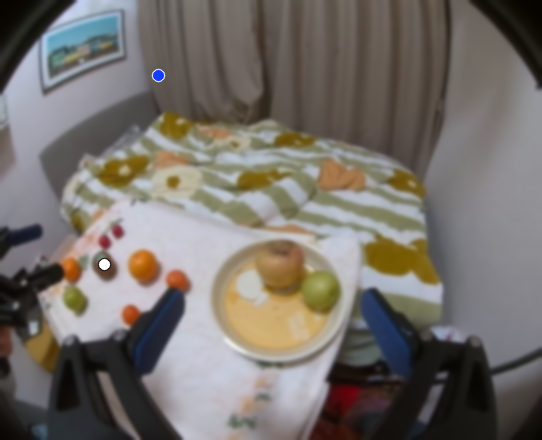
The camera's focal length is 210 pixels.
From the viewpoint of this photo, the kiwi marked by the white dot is 31.0 cm away.
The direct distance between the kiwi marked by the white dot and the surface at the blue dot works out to 168.9 cm.
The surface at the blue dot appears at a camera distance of 115.2 cm.
